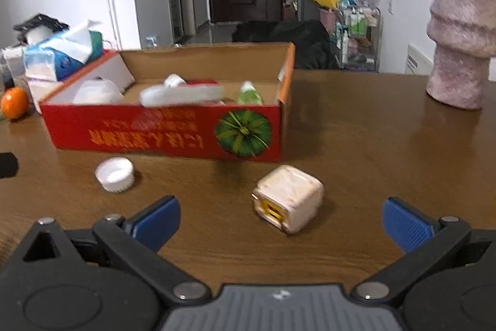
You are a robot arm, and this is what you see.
Prompt: With a horizontal ruler's zero at the left edge of the photo, which has the smaller reading, the cube near 288,198 or the vase?
Response: the cube

Prompt: To stack the vase on top of the cube near 288,198, which way across the picture must the vase be moved, left or right?
Response: left

Prompt: Which of the green bottle near 249,94 or the vase survives longer if the picture is cropped downward from its top?
Response: the green bottle

